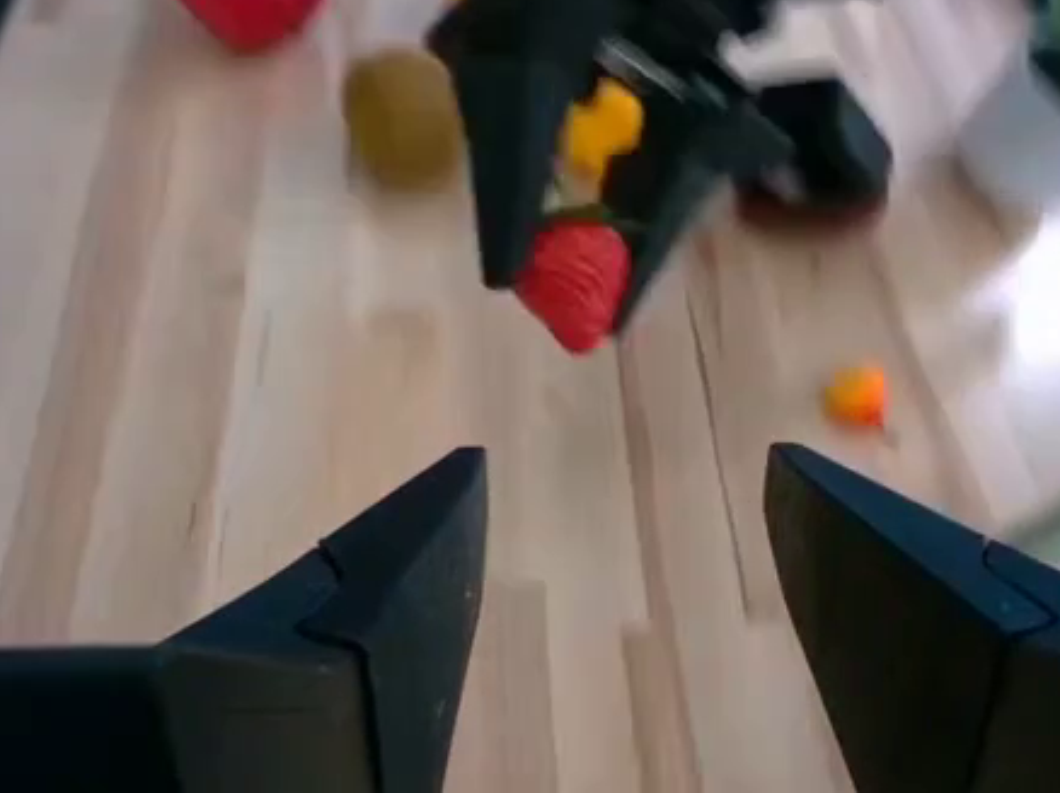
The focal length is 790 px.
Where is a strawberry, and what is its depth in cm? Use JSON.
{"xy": [569, 288], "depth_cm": 20.0}
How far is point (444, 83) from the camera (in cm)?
39.8
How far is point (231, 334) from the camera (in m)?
0.35
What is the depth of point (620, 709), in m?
0.31
